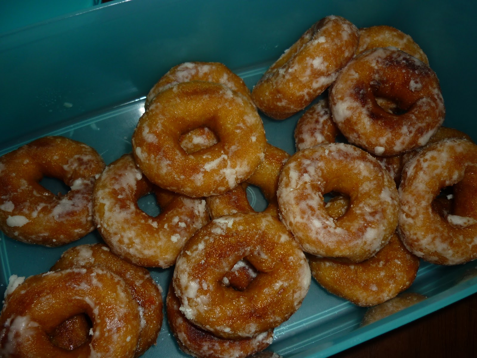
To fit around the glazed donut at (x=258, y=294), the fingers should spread 3.2 inches.
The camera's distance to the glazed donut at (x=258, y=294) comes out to 12.9 inches.
